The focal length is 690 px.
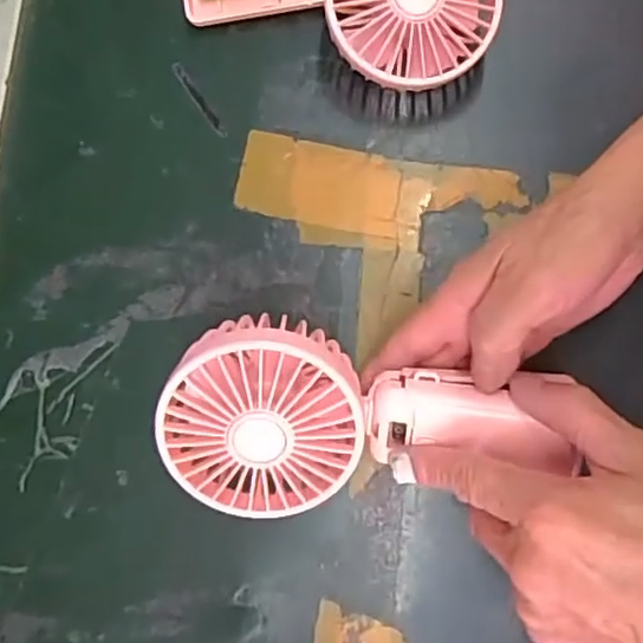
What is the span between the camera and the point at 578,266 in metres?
0.259

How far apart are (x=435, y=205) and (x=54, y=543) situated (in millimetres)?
253

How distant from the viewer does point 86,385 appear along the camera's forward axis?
0.366m

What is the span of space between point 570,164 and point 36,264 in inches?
11.29

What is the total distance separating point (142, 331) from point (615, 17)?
12.31 inches

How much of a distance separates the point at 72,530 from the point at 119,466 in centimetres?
3.6

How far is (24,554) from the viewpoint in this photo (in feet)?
1.188

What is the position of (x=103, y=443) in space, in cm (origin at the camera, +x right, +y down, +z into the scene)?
(-10.7, 5.7, 36.4)

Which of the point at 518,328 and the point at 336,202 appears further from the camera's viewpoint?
the point at 336,202

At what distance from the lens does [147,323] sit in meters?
0.367

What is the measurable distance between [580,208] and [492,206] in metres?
0.095

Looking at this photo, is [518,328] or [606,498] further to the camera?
[518,328]

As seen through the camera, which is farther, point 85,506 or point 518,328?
point 85,506

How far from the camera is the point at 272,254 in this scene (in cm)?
36.7

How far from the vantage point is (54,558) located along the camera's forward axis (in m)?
0.362

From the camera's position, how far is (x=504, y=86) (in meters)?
0.362

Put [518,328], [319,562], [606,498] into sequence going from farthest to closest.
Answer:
1. [319,562]
2. [518,328]
3. [606,498]

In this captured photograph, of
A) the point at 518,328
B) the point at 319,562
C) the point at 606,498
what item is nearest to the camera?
the point at 606,498

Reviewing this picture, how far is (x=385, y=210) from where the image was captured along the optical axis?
365mm

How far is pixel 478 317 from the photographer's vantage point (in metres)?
0.282

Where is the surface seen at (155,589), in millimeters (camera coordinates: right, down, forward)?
(-78, 125, 357)

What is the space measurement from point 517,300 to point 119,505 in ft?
0.722

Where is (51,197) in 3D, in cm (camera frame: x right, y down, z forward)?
(-14.1, -6.8, 37.2)
